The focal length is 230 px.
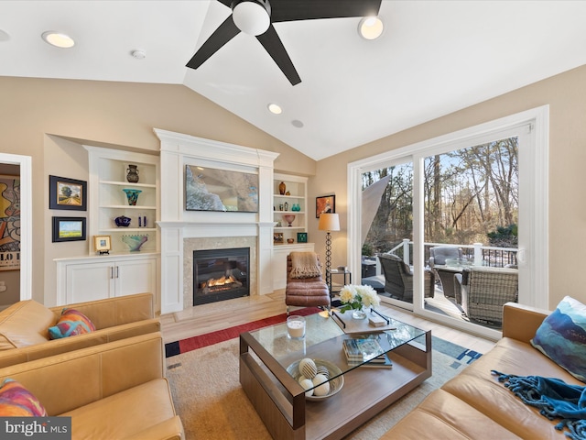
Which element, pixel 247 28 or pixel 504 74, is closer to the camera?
pixel 247 28

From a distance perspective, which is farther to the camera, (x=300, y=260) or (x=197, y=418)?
(x=300, y=260)

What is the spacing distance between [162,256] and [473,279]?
406 cm

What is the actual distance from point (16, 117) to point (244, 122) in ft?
8.91

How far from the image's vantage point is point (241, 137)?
4.04 metres

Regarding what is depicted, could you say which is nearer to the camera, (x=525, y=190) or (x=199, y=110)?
(x=525, y=190)

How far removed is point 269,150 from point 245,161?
22.5 inches

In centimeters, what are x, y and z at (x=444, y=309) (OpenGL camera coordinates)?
(202, -119, -308)

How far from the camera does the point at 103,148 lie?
320 cm

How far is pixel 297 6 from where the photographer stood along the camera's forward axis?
4.86 ft

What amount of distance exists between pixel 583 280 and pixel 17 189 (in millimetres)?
6744

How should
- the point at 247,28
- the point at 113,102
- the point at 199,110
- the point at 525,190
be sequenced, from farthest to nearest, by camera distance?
1. the point at 199,110
2. the point at 113,102
3. the point at 525,190
4. the point at 247,28

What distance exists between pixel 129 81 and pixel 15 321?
3.07 meters

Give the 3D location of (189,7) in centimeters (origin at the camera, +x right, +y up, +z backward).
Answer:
(-95, 195, -212)

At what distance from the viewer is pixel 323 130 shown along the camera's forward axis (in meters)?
3.85

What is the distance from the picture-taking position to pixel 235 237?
158 inches

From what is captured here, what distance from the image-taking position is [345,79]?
2.74 metres

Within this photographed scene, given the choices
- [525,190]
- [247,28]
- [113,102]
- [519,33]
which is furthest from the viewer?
[113,102]

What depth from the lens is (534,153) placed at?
229 cm

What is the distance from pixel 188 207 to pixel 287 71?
242 cm

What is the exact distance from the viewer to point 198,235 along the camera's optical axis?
12.0ft

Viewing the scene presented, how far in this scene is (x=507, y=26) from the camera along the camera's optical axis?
1.89 m

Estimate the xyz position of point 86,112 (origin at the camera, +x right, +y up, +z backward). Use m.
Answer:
(-2.55, 1.33, -2.86)
